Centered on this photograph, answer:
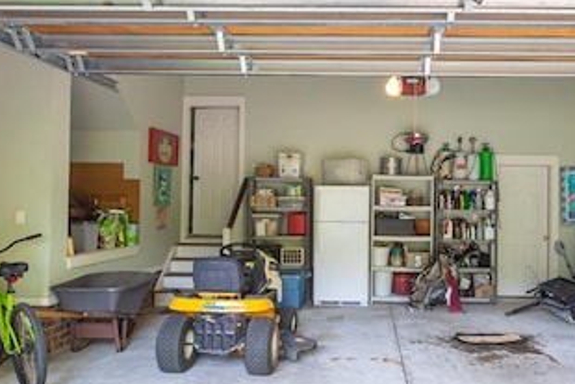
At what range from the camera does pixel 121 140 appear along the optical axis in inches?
251

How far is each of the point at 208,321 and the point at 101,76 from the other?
2.91 metres

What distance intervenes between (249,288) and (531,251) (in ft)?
15.4

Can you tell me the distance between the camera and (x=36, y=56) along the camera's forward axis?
4375 millimetres

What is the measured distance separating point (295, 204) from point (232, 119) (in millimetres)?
1619

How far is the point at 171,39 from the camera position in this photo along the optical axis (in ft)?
12.7

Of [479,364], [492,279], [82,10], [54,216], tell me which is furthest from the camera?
[492,279]

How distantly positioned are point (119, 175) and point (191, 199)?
1.57 m

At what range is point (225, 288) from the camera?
13.3 feet

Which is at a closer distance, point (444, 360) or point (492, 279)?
point (444, 360)

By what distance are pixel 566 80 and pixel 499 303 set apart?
329 cm

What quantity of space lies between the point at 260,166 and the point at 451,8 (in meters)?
4.62

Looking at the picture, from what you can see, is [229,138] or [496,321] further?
[229,138]

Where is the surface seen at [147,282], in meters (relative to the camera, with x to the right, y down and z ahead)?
(-1.21, 0.82, 4.79)

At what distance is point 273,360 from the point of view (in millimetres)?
3954

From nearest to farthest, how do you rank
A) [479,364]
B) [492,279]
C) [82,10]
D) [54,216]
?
1. [82,10]
2. [479,364]
3. [54,216]
4. [492,279]

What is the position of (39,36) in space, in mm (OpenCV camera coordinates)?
(-1756, -1125, 4032)

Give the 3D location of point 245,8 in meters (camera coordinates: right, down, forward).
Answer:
(-0.21, -0.99, 2.86)

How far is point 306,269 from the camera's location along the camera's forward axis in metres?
6.67

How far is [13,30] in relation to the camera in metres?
3.91

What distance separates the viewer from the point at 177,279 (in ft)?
21.3

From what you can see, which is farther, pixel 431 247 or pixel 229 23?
pixel 431 247

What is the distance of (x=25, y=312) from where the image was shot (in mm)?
3685
